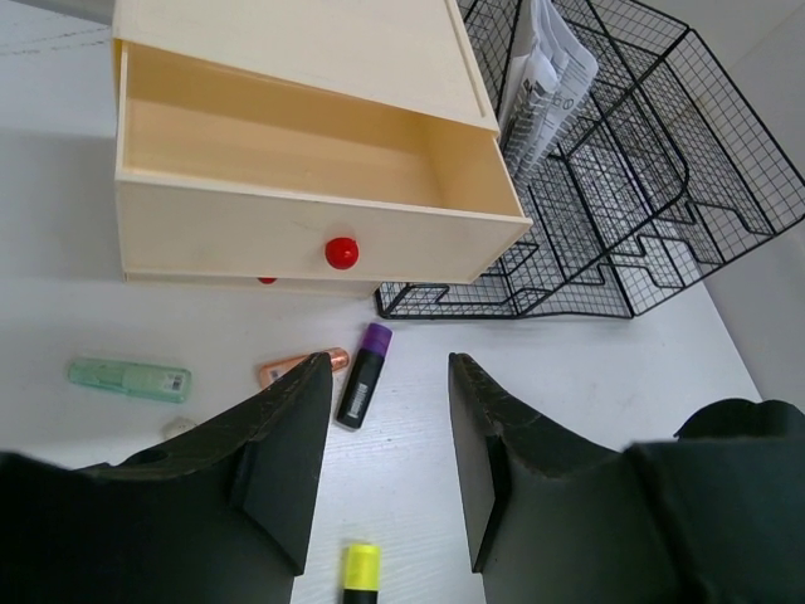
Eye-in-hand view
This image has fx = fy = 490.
### To make the bottle seen at column 141, row 380's bounding box enclose the marker seen at column 367, row 365 as well, do you extend it on the left or right side?
right

### Tapping the bottle seen at column 141, row 380 on its right side as the camera sees it: will that move the bottle seen at column 141, row 380 away from the marker seen at column 367, row 365?
yes

### Would the drawer seen at column 247, row 170 be cut away before the middle if you cropped the photo bit by bit from its right side?
no

